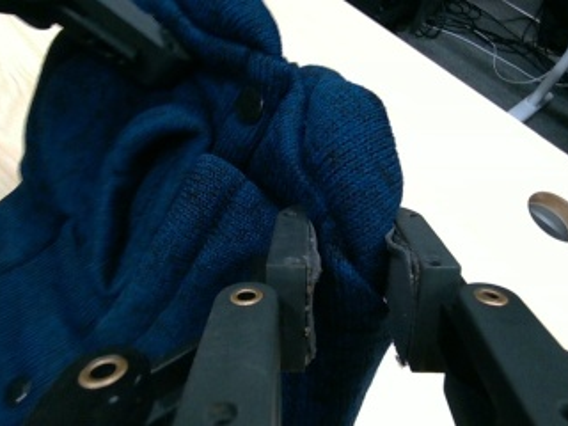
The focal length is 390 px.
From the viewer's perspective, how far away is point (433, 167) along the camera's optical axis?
30.8cm

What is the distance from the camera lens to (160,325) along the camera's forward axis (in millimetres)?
106

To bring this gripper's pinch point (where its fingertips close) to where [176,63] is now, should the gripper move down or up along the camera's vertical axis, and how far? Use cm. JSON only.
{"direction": "up", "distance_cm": 5.6}

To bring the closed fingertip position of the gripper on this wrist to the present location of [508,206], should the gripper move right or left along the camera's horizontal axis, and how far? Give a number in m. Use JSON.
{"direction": "right", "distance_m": 0.162}

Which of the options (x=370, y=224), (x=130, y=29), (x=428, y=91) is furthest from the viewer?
(x=428, y=91)

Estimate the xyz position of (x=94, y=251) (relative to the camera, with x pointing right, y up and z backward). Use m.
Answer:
(-0.065, -0.013, -0.139)

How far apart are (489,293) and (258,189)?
0.192ft

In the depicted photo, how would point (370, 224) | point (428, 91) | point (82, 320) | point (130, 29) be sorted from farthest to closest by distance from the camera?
point (428, 91), point (82, 320), point (130, 29), point (370, 224)

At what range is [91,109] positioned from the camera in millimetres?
154

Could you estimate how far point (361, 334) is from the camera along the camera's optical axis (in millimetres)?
89

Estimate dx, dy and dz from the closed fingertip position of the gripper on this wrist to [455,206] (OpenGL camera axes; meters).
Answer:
(0.114, 0.011, -0.176)

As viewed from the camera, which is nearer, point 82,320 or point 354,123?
point 354,123

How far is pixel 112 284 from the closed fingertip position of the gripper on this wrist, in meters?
0.084

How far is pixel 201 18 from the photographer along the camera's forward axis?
12.8 cm

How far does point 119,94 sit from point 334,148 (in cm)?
10.3

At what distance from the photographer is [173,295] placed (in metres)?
0.104

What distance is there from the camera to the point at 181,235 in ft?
0.322

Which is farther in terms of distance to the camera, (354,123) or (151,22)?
(151,22)

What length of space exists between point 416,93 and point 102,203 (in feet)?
1.037

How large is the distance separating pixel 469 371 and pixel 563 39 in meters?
1.931

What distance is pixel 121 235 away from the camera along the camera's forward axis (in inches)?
5.47

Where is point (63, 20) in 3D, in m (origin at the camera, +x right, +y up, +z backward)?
(-0.065, 0.057, -0.119)

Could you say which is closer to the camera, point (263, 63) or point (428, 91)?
point (263, 63)

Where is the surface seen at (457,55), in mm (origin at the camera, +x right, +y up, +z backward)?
(719, 653, -1545)

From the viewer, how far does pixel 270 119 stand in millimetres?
98

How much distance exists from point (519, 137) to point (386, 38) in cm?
17.4

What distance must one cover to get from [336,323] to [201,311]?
35mm
